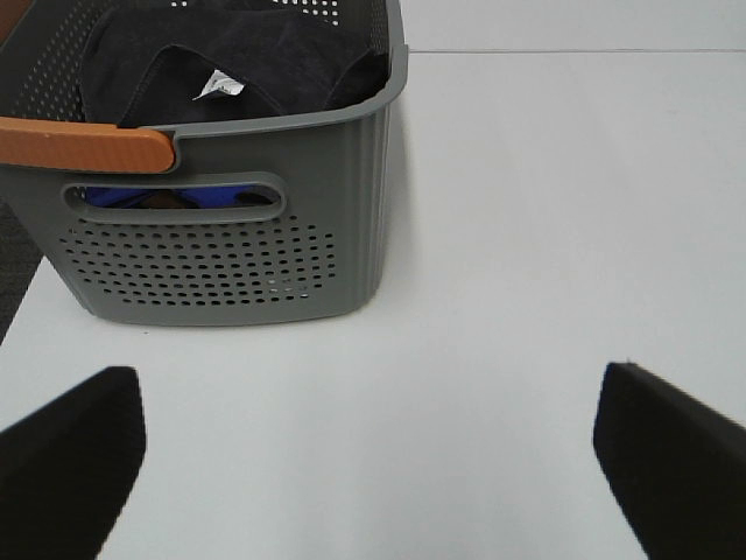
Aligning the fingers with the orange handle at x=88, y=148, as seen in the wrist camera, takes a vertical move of 2 centimeters up.
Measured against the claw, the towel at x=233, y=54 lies left.
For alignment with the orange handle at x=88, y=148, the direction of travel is left.
